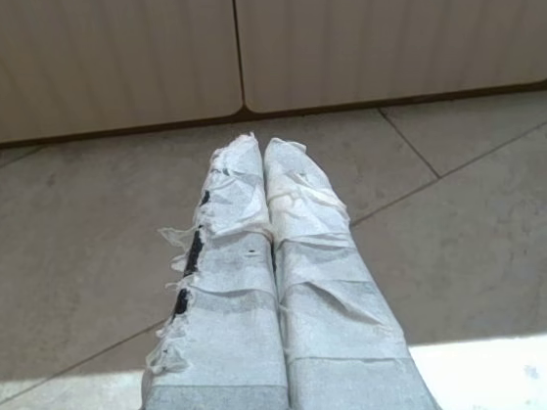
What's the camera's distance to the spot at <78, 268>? About 31.9 in.
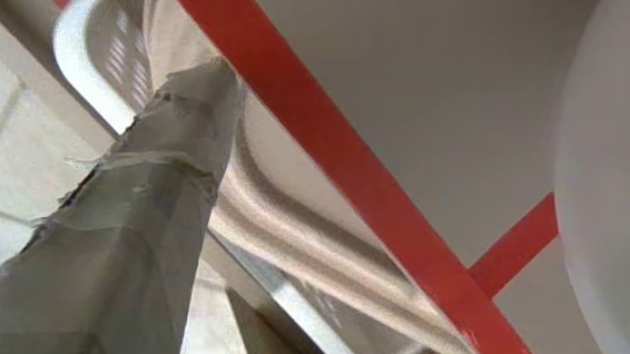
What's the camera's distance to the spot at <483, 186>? About 5.9 in.
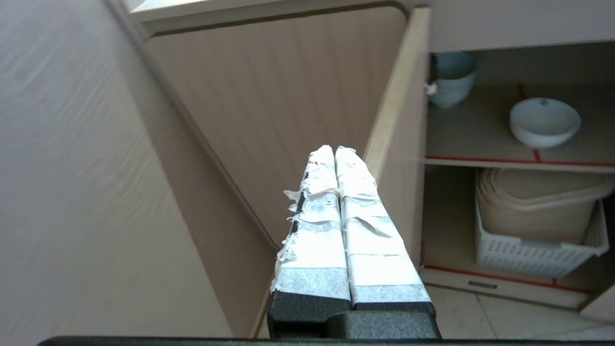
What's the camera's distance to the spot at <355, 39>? About 15.4 in.
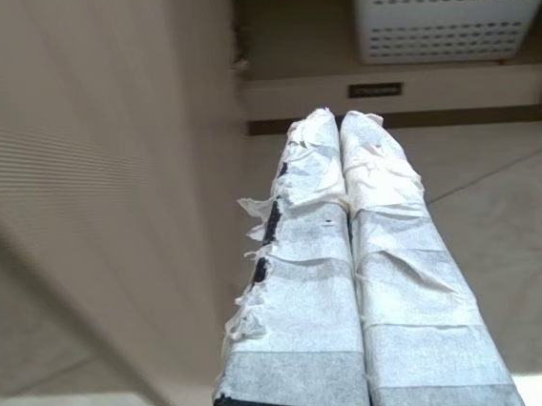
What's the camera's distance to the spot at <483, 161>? About 33.7 in.
